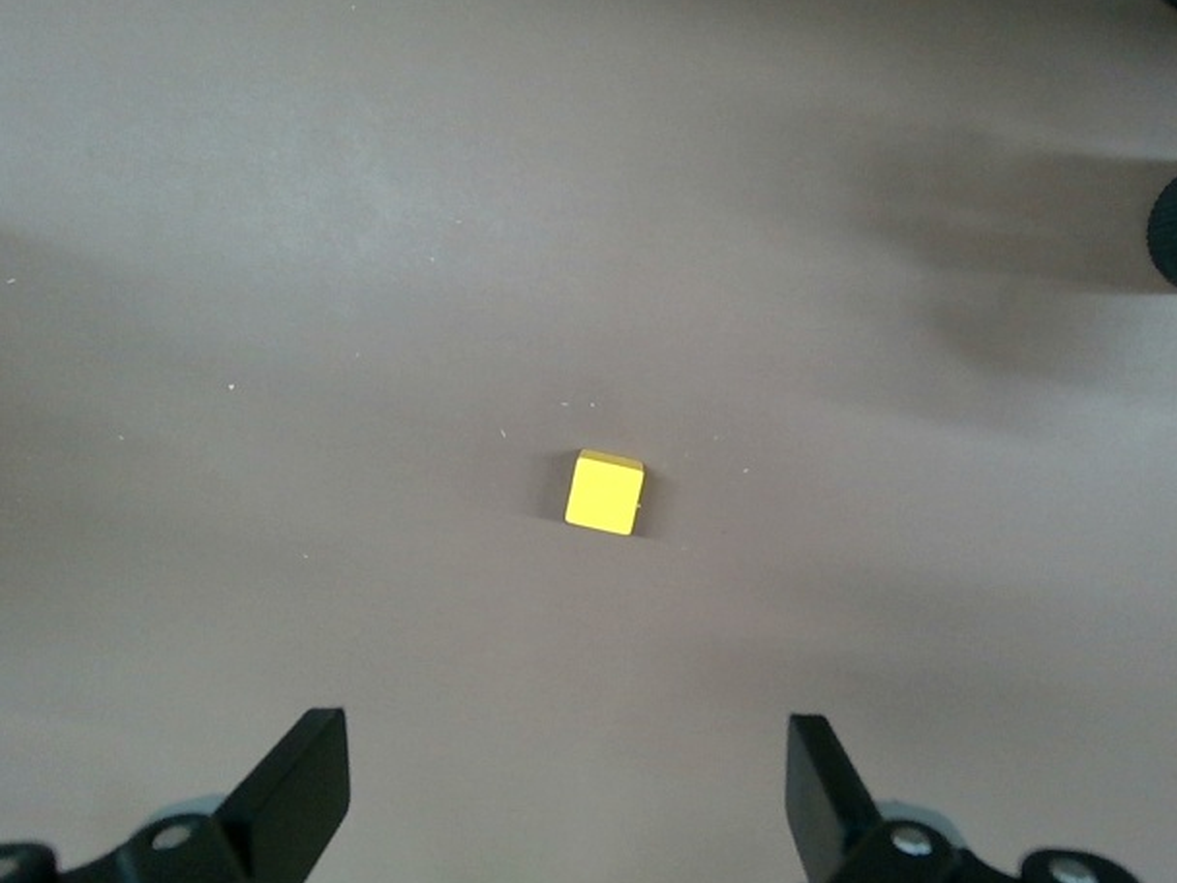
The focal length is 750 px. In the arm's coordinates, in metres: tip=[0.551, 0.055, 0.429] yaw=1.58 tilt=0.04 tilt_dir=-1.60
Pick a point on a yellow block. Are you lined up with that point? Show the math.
Yellow block: at (604, 496)
Where the gripper would land: (624, 478)
Error right in the image ≈ -0.015 m
Error up in the image ≈ -0.013 m
Image right, in the arm's axes = (cos(yaw), sin(yaw)) = (cos(1.58), sin(1.58)) = (-0.009, 1.000)
Image up, in the arm's axes = (-sin(yaw), cos(yaw)) = (-1.000, -0.009)
Move = error right × image right + error up × image up = -0.015 × (-0.009, 1.000) + (-0.013) × (-1.000, -0.009) = (0.013, -0.015) m
Target = tip + move = (0.551, 0.055) + (0.013, -0.015) = (0.564, 0.040) m
Distance to move = √(0.013² + (-0.015)²) = 0.01985 m
Lined up (within 0.02 m)? 0.01985 < 0.02, so yes
